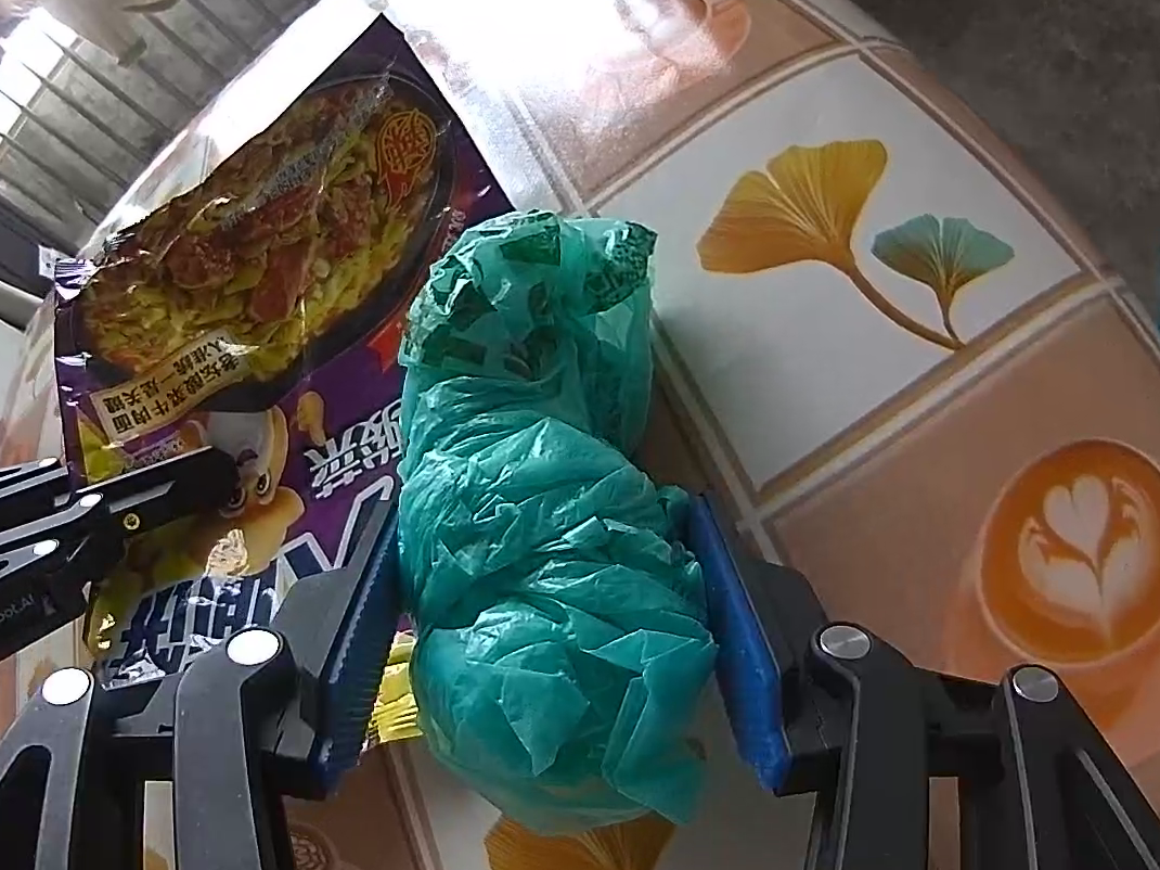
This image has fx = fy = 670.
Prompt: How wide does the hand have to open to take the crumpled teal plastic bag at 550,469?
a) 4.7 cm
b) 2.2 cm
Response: a)

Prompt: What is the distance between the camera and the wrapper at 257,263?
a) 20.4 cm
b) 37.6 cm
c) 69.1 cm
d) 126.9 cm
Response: a)

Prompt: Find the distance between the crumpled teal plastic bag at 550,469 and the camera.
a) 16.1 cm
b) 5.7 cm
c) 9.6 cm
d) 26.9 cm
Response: c)

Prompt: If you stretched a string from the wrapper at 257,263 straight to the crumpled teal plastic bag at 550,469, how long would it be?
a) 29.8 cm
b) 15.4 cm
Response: b)

